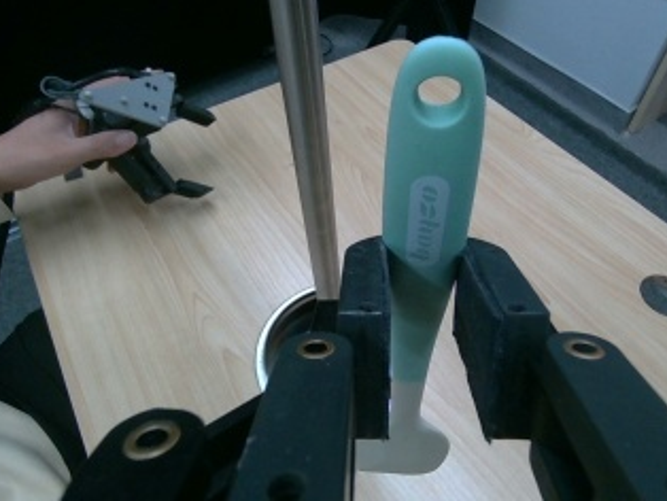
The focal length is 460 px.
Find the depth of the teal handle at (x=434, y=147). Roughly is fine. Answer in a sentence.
The distance from the camera to the teal handle at (x=434, y=147) is 8cm.
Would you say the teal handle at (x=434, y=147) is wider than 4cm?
no
